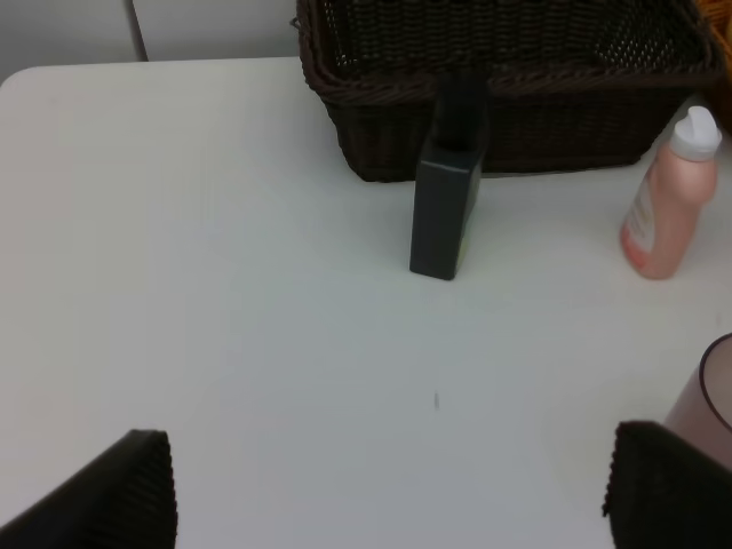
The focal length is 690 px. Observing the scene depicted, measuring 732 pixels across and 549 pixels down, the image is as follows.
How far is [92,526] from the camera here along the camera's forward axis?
0.086 metres

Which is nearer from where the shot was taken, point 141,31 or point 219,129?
point 219,129

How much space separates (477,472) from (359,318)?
0.415ft

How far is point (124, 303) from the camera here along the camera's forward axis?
46.9 centimetres

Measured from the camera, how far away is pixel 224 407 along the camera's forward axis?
0.419 meters

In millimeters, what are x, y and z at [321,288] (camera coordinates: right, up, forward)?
(-29, -12, 480)

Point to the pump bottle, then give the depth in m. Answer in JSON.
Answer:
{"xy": [443, 216], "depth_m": 0.435}

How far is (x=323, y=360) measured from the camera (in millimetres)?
441

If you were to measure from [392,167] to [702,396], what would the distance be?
28.4 cm

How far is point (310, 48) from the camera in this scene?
50.3 centimetres

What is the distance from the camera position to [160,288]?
1.567 ft

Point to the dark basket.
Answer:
(503, 69)

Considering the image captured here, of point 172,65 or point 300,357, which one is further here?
point 172,65

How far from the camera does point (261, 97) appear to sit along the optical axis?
24.37 inches

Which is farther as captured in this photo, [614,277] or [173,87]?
[173,87]

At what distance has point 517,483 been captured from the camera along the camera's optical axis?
0.391m

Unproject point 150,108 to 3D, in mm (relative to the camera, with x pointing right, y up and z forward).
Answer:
(-185, 141, 606)

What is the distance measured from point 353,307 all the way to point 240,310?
0.076 metres

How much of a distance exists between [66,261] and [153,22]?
27.2 cm
